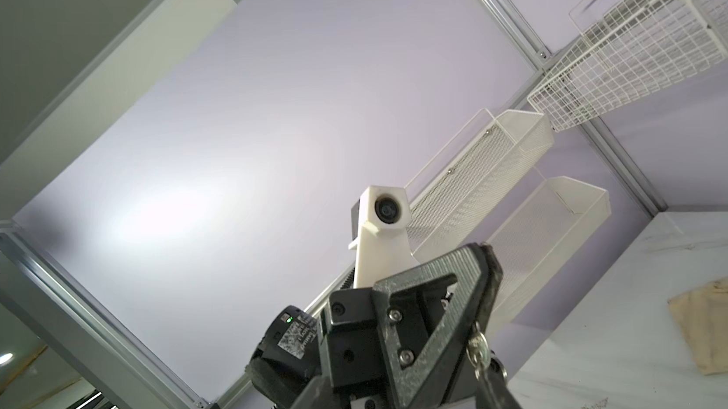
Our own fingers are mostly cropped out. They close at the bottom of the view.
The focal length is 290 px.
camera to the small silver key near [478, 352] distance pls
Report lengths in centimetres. 12.4cm
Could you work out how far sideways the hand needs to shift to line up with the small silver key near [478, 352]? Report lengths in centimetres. right: 3.4cm
